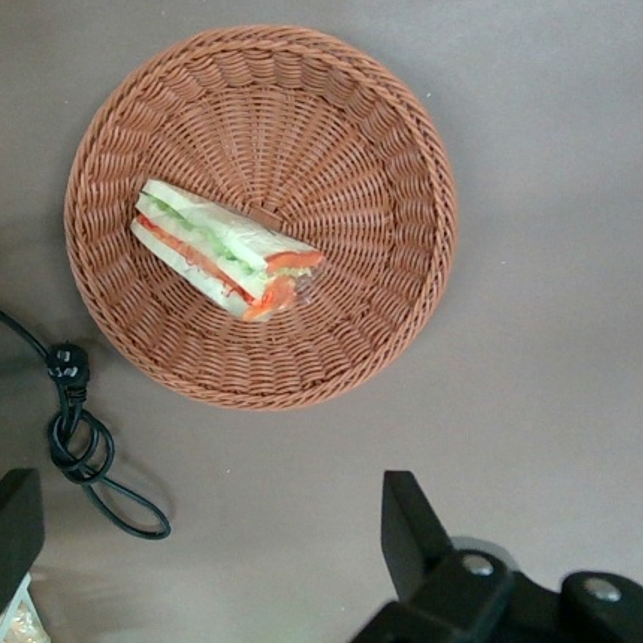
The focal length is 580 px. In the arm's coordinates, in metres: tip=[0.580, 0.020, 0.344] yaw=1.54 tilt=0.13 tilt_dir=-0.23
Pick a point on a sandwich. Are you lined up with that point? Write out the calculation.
Sandwich: pixel (228, 247)
Spot straight below the gripper: (247, 274)
Offset right in the picture: about -0.013 m
Offset up in the picture: about 0.014 m
Picture right, in the arm's axes = (cos(yaw), sin(yaw)) = (cos(1.54), sin(1.54)) = (0.031, 1.000)
Picture up, in the arm's axes = (-sin(yaw), cos(yaw)) = (-1.000, 0.031)
Move = offset right * picture right + offset up * picture up = -0.013 * (0.031, 1.000) + 0.014 * (-1.000, 0.031) = (-0.014, -0.013) m
Target = tip + move = (0.580, 0.020) + (-0.014, -0.013) = (0.566, 0.007) m
Length of the move = sqrt((-0.014)^2 + (-0.013)^2) = 0.019 m
Lined up (within 0.02 m)? 0.019 < 0.02, so yes
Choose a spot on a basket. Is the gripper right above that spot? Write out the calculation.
Basket: pixel (376, 136)
Spot straight below the gripper: (247, 274)
Offset right in the picture: about 0.095 m
Offset up in the picture: about 0.083 m
Picture right, in the arm's axes = (cos(yaw), sin(yaw)) = (cos(1.54), sin(1.54)) = (0.031, 1.000)
Picture up, in the arm's axes = (-sin(yaw), cos(yaw)) = (-1.000, 0.031)
Move = offset right * picture right + offset up * picture up = 0.095 * (0.031, 1.000) + 0.083 * (-1.000, 0.031) = (-0.080, 0.098) m
Target = tip + move = (0.580, 0.020) + (-0.080, 0.098) = (0.500, 0.118) m
Length of the move = sqrt((-0.080)^2 + 0.098^2) = 0.127 m
Lined up (within 0.02 m)? 0.127 >= 0.02, so no
